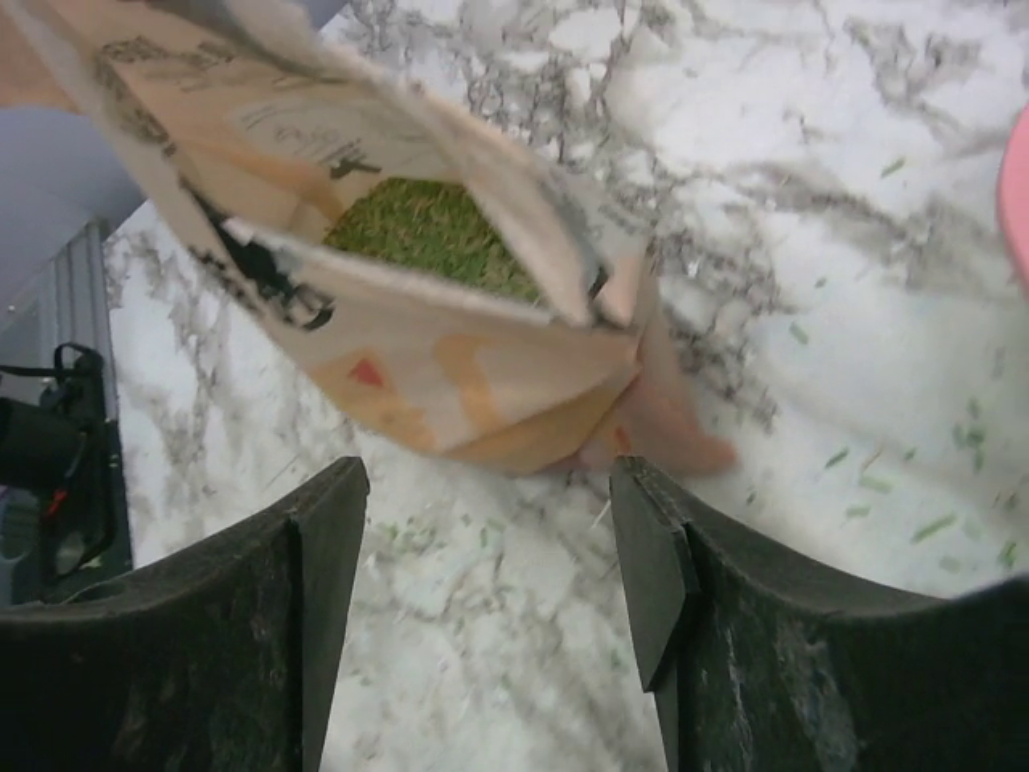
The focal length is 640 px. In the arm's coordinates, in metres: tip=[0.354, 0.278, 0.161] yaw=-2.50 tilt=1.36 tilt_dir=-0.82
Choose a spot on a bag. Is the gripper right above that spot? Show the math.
Bag: at (523, 402)
Where the gripper would land: (654, 565)
Gap right in the picture ≈ -0.008 m
Gap up in the picture ≈ 0.033 m
Picture right, in the arm's axes = (cos(yaw), sin(yaw)) = (cos(-2.50), sin(-2.50)) = (-0.801, -0.598)
Picture up, in the arm's axes = (-sin(yaw), cos(yaw)) = (0.598, -0.801)
Move = gap right × picture right + gap up × picture up = -0.008 × (-0.801, -0.598) + 0.033 × (0.598, -0.801) = (0.026, -0.022) m
New position = tip + move = (0.354, 0.278) + (0.026, -0.022) = (0.380, 0.256) m
Length of the move = √(0.026² + (-0.022)²) = 0.034 m
Lined up (within 0.02 m)? 0.034 ≥ 0.02, so no
